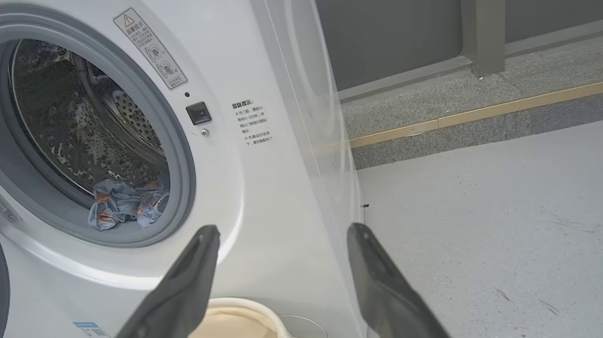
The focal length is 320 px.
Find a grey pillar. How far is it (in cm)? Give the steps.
Position in the image: (480, 13)
Opposite edges: (461, 15), (504, 15)
Apparent size = 504 - 461 = 43 px
Actual size ≈ 12.9 cm
Depth = focal length · actual size / apparent size = 320 · 12.9 / 43 = 96.0 cm
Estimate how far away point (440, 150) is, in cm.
103.0
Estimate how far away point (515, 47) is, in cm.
107.9
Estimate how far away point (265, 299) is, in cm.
51.4
